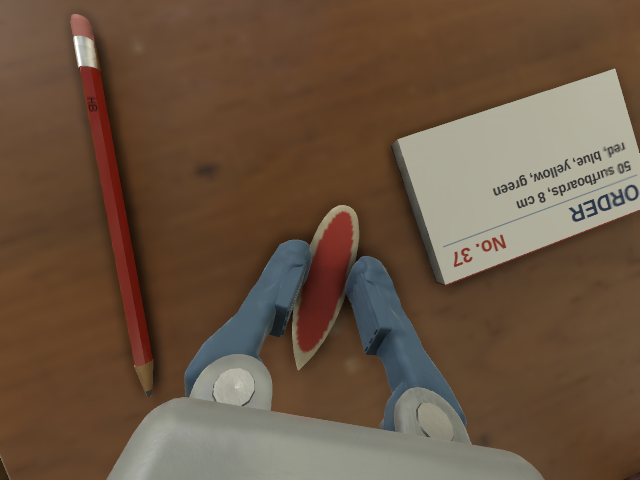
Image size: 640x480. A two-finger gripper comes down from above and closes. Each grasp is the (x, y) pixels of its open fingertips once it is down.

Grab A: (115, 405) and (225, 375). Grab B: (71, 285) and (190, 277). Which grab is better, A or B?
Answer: B

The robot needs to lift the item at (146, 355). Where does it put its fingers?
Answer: [[85, 216], [153, 206]]

